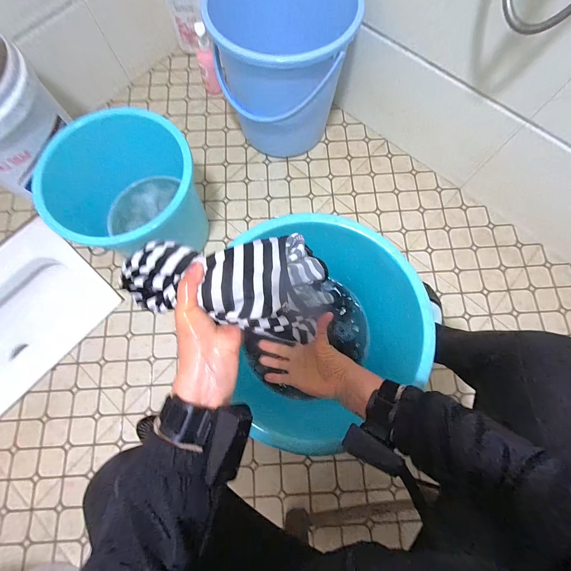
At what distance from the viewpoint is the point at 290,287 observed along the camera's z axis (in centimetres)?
33.3

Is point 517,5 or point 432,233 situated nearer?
point 517,5

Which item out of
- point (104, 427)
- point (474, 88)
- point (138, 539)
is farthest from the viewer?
point (104, 427)

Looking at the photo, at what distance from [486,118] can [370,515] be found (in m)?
1.05

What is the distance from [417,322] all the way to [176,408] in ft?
1.27

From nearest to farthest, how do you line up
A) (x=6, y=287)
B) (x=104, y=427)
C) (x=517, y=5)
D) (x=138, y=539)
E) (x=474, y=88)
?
(x=138, y=539), (x=517, y=5), (x=474, y=88), (x=104, y=427), (x=6, y=287)

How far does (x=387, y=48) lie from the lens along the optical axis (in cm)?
75.5

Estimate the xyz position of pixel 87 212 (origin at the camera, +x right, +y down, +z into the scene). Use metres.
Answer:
(-0.522, -0.193, 0.734)

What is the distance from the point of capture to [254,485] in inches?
28.28

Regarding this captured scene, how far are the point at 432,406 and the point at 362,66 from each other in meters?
0.96

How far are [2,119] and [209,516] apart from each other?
859mm

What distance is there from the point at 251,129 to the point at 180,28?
1.677ft

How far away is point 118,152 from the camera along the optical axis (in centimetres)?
71.7

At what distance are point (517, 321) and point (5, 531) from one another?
1508 millimetres

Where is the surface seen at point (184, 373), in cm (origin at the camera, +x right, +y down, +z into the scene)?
(-10.6, 9.2, 29.0)

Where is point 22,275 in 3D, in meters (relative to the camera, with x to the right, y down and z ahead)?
(-0.860, -0.031, 0.907)

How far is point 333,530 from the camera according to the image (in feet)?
2.29

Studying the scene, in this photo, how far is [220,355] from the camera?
0.29 metres

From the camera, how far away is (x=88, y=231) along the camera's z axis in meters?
0.75

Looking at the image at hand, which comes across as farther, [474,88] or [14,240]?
[14,240]

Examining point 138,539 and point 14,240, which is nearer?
point 138,539

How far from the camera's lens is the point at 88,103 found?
1.02 metres

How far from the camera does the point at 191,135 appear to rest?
3.276ft
